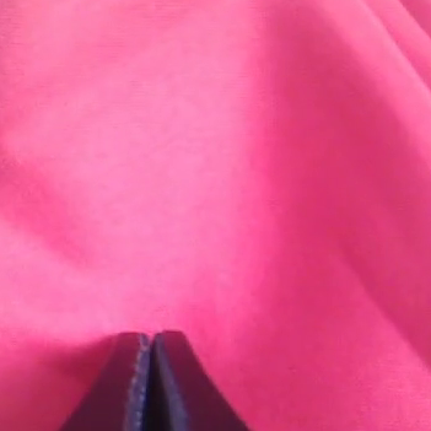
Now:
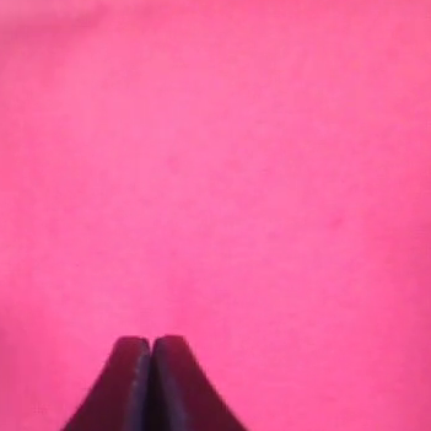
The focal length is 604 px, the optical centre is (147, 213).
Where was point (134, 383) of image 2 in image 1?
on the gripper
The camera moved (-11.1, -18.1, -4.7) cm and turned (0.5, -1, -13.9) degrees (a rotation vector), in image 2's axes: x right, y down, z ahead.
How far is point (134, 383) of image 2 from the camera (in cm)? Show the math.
In image 1: it moves with the camera, so can't triangulate
Estimated depth ≈ 9.6 cm
